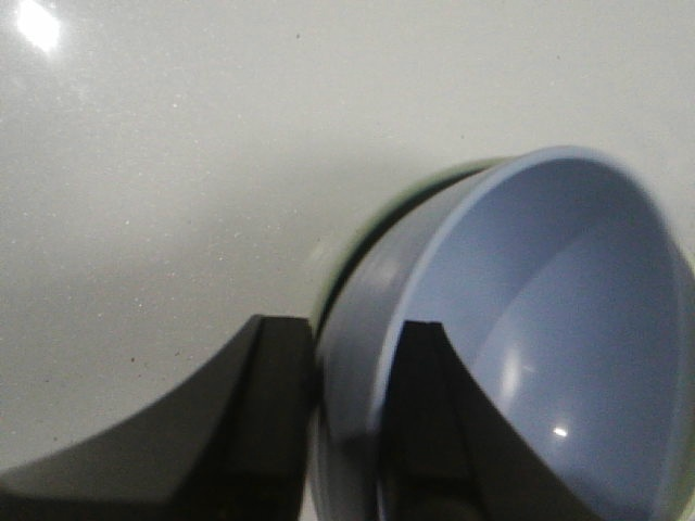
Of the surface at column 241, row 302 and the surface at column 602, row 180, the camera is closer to the surface at column 602, row 180.
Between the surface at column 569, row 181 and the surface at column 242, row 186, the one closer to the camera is the surface at column 569, row 181.
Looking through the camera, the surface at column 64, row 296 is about 19.2 cm away.
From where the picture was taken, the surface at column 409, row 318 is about 19.1 cm away.
